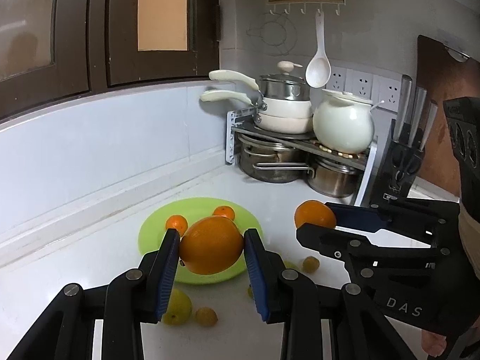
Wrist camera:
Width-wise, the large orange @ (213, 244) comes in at 3.5 cm.
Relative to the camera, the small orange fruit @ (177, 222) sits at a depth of 36.9 cm.
